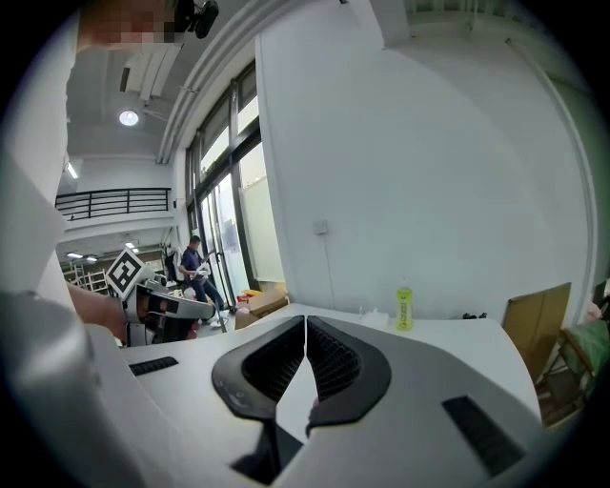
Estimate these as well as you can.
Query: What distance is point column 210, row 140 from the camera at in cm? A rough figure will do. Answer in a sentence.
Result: Seen from the camera, point column 210, row 140 lies at a depth of 212 cm.
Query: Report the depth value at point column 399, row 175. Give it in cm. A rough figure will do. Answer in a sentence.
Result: The camera depth at point column 399, row 175 is 57 cm.
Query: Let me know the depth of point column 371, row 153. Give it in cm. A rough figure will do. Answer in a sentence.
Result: From the lens, point column 371, row 153 is about 63 cm away.
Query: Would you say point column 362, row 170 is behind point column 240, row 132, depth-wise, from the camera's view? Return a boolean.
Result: False
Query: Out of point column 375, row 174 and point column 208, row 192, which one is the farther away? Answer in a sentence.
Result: Of point column 375, row 174 and point column 208, row 192, the one with the larger depth is point column 208, row 192.
